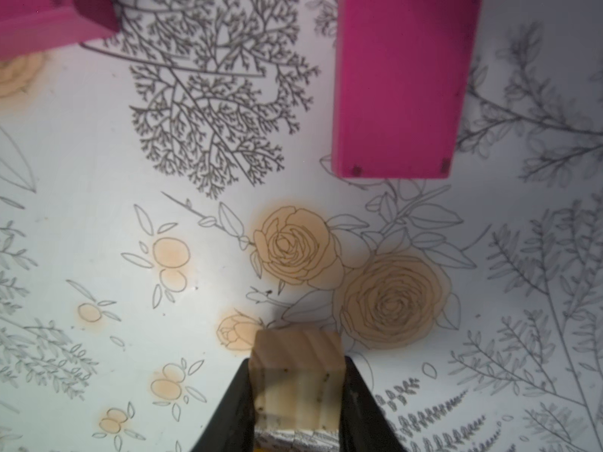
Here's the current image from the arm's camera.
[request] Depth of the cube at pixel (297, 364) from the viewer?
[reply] Close to 77 millimetres.
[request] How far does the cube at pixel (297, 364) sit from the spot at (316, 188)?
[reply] Roughly 51 millimetres in a straight line.
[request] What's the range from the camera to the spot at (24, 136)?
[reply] The camera is 74 millimetres from the spot at (24, 136).
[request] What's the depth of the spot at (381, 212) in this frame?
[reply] About 83 millimetres from the camera.
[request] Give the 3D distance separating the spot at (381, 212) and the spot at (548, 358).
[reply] The distance is about 92 millimetres.
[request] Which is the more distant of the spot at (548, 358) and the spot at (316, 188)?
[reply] The spot at (548, 358), it's more distant.
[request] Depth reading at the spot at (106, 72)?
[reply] About 69 millimetres.
